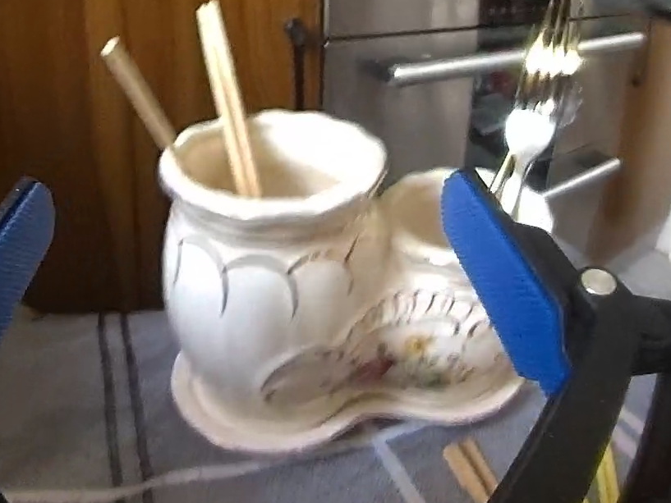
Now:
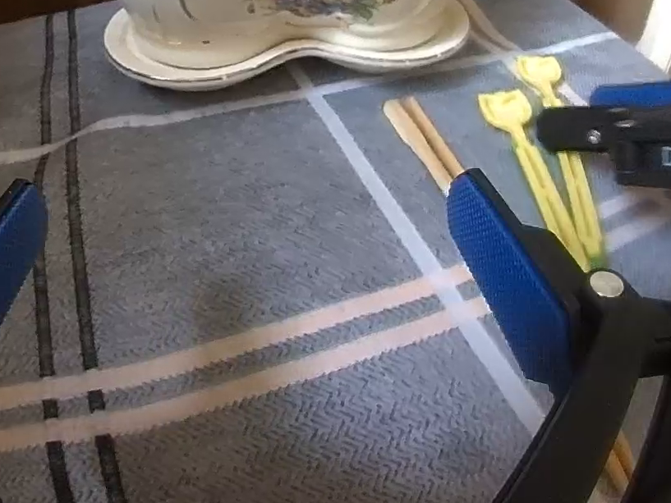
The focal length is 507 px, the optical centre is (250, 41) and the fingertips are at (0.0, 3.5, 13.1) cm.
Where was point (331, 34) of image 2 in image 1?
[401, 393]
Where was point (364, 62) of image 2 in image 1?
[430, 419]
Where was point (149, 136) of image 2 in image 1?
[222, 489]
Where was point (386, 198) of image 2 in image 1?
out of view
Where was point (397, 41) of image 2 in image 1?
[461, 394]
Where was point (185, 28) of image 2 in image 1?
[264, 410]
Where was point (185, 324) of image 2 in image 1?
out of view
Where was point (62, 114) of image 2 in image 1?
[131, 457]
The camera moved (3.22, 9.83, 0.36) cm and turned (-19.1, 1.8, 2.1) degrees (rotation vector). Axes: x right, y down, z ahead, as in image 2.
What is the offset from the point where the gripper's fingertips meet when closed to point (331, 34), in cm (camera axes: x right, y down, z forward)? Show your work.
Match in image 1: (401, 393)
Lens distortion: too large to triangulate
Depth ≈ 23.2 cm
Right of the camera = (x - centre x) · depth / focal length = (331 - 250) · 23.2 / 507 = 3.7 cm
Down from the camera = (y - centre y) · depth / focal length = (34 - 41) · 23.2 / 507 = -0.3 cm
Offset = (right, down, depth) - fingertips = (3.7, -0.3, 23.2) - (0.0, 3.5, 13.1) = (3.7, -3.8, 10.1) cm
Would closing now pinch that exact spot? no
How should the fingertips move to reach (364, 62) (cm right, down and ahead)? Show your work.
Match in image 1: (430, 419)
Lens distortion: too large to triangulate
Depth ≈ 22.3 cm
Right of the camera = (x - centre x) · depth / focal length = (364 - 250) · 22.3 / 507 = 5.0 cm
Down from the camera = (y - centre y) · depth / focal length = (62 - 41) · 22.3 / 507 = 0.9 cm
Offset = (right, down, depth) - fingertips = (5.0, 0.9, 22.3) - (0.0, 3.5, 13.1) = (5.0, -2.6, 9.2) cm
Would closing now pinch that exact spot? no
